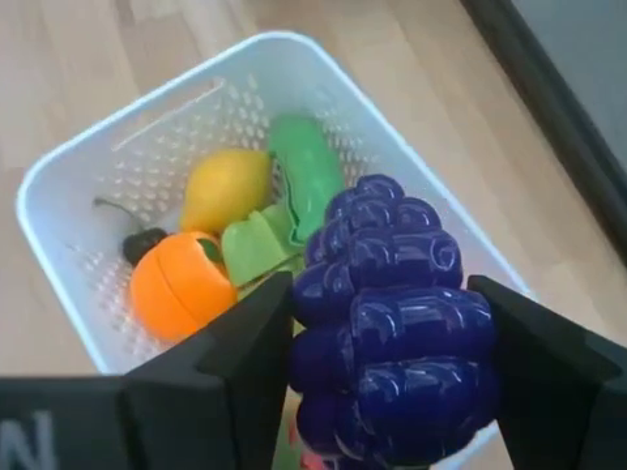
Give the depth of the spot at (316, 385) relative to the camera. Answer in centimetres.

8.8 cm

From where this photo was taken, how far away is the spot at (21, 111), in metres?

0.294 m

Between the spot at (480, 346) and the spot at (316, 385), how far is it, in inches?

1.3 in

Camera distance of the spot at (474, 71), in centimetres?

29.4 cm

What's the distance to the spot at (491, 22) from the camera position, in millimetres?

293 mm

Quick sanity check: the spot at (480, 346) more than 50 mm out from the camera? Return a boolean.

True

